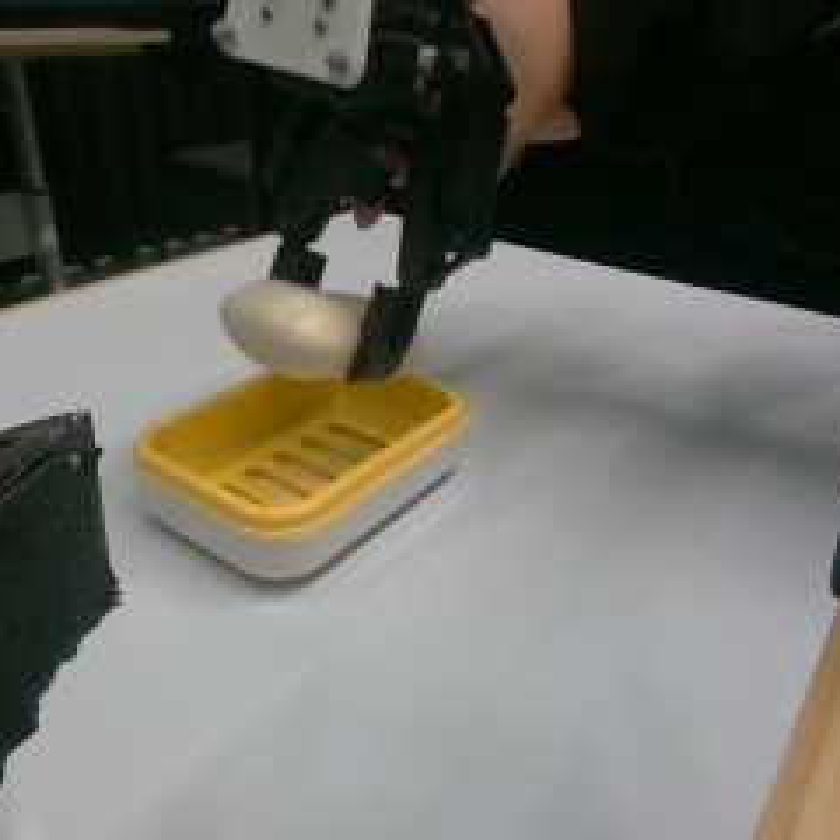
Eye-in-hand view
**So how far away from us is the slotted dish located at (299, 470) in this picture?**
33 centimetres

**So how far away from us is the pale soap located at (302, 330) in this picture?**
27 centimetres

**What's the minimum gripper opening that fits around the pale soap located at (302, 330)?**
3 centimetres

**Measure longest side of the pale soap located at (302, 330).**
5 centimetres

